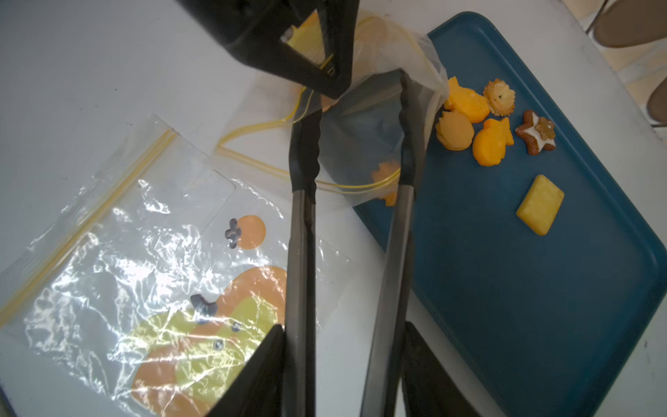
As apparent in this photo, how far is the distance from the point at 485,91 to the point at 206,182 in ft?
1.038

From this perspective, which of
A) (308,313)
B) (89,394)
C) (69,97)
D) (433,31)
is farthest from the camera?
(433,31)

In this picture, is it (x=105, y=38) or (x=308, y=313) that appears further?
(x=105, y=38)

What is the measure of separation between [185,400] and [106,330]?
7.8cm

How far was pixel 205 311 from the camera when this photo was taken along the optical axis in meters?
0.195

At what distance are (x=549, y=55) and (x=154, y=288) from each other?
20.47 inches

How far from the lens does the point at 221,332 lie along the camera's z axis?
0.195 m

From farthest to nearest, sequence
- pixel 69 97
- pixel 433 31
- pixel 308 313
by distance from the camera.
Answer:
pixel 433 31 → pixel 69 97 → pixel 308 313

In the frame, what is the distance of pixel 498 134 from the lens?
0.244m

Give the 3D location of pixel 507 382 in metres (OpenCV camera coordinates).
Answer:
(0.167, 0.155, 0.223)

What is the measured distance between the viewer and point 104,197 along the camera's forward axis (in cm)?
20.0

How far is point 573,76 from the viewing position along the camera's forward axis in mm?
311

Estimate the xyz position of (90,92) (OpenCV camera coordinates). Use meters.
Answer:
(-0.217, -0.097, 0.211)

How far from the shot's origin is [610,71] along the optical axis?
327mm

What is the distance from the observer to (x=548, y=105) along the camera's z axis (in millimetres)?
276

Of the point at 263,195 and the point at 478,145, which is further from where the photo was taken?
the point at 478,145

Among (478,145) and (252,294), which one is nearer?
(252,294)

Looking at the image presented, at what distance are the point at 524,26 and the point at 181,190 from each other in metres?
0.461

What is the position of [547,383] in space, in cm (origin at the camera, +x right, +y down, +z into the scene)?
(21.2, 16.1, 22.9)

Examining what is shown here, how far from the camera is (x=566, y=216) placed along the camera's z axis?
0.265 m

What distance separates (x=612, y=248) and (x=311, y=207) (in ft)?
1.237

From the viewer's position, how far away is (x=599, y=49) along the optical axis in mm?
325

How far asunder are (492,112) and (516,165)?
0.064m
